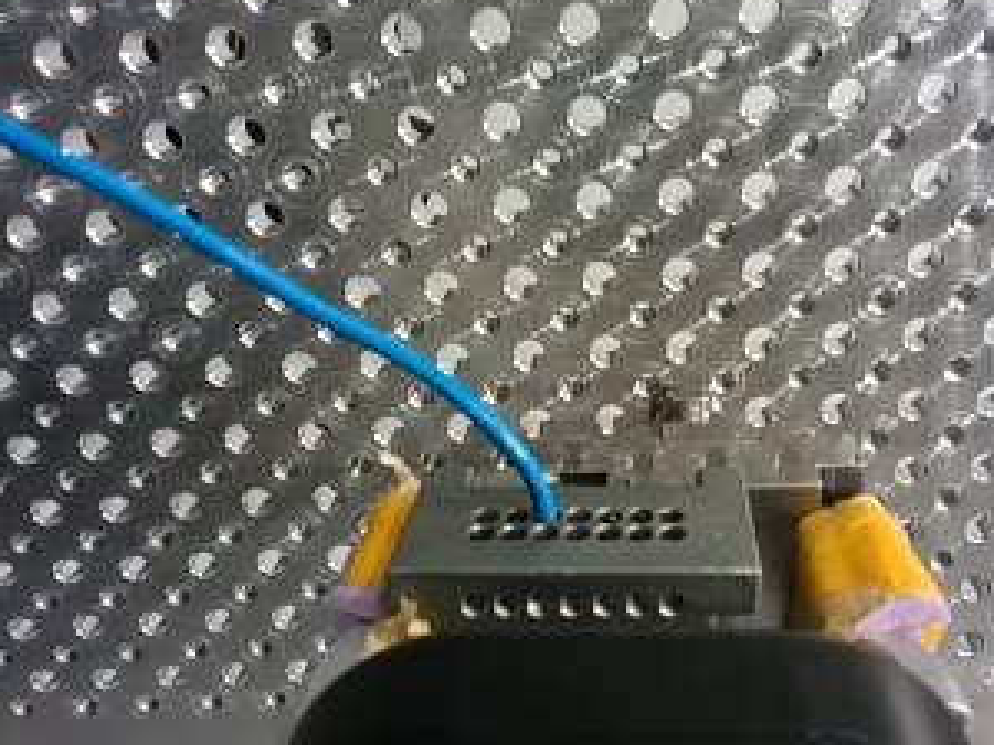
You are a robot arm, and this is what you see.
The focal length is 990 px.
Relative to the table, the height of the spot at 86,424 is zero centimetres.
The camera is twenty-four centimetres above the table.
